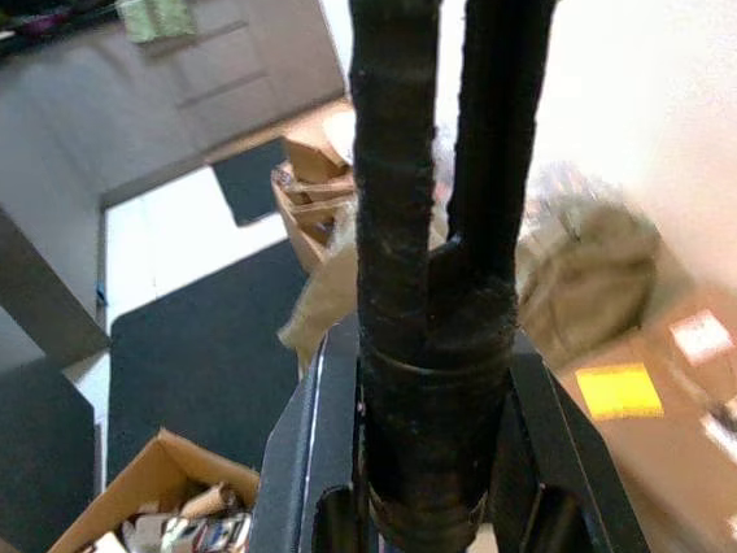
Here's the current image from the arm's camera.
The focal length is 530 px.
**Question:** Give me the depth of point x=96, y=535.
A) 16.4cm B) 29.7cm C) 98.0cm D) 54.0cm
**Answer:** C

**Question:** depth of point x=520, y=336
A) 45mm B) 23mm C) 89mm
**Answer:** C

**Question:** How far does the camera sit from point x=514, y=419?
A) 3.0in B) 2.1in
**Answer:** A

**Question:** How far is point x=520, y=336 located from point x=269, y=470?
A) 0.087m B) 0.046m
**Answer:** B

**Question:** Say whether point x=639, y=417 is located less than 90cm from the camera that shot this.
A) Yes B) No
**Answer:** A

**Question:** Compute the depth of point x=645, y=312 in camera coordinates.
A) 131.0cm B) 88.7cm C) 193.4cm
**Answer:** B

